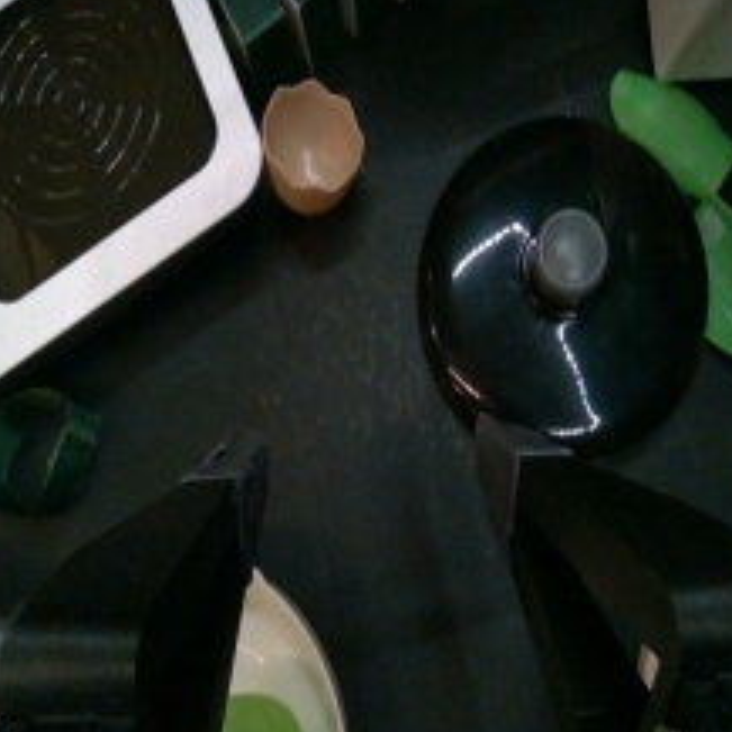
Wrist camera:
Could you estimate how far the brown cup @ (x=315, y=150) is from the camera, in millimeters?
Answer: 245 millimeters
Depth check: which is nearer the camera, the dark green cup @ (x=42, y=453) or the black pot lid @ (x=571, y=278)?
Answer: the black pot lid
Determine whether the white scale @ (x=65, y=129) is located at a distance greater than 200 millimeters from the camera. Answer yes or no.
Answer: yes
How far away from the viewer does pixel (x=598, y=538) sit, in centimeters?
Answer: 8.8 centimeters
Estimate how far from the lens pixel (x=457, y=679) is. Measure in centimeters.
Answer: 21.1 centimeters
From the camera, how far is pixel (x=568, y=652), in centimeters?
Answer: 10.7 centimeters
